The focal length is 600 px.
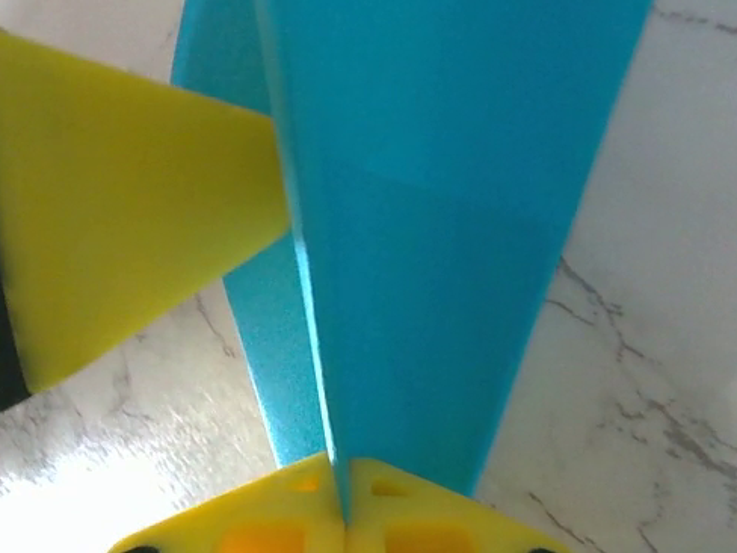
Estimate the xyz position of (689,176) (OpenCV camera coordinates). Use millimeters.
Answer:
(42, -13, 78)

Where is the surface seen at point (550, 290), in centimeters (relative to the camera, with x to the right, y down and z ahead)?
(2.7, 0.2, 8.9)

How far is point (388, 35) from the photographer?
0.086 meters

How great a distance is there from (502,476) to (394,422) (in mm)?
19

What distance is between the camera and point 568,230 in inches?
3.43

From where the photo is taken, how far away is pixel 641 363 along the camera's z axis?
0.083 metres

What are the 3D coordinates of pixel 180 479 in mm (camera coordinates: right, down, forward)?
(-46, 49, 144)

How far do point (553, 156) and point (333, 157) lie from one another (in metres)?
0.032

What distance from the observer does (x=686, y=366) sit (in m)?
0.080

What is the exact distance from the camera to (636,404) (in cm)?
8.3

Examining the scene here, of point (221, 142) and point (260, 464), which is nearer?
point (221, 142)

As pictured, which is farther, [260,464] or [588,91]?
[260,464]

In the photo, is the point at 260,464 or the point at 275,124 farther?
the point at 260,464

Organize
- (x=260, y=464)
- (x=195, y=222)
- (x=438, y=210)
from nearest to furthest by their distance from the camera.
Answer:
(x=195, y=222)
(x=438, y=210)
(x=260, y=464)

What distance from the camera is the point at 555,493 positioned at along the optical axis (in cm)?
9.1

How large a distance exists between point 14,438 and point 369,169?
0.574 ft

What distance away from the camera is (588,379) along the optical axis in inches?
3.42

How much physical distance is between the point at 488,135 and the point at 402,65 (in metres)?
0.016

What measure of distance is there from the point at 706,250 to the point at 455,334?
0.035m

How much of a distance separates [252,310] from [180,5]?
0.074 meters

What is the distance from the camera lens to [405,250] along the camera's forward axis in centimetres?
9.0

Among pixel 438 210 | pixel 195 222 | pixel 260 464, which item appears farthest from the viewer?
pixel 260 464

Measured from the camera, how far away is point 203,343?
136 millimetres
